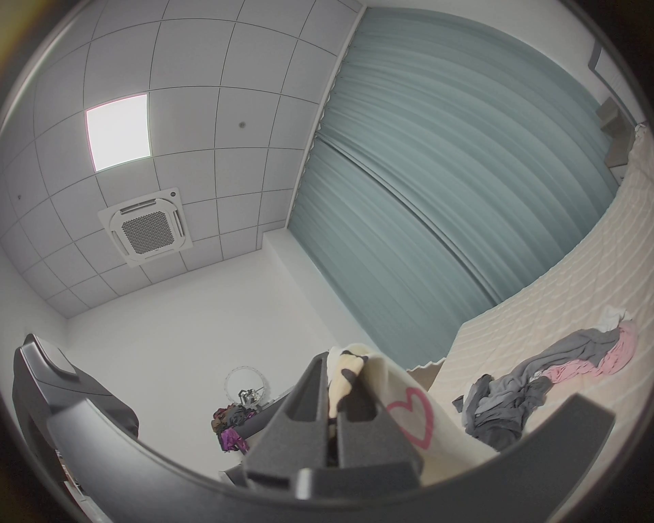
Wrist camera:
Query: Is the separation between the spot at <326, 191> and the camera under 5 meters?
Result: Yes
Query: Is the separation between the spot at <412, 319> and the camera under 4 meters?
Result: Yes
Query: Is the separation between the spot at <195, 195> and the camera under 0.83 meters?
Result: No
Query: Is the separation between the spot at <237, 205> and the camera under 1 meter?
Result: No
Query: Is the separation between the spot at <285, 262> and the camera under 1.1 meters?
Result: No
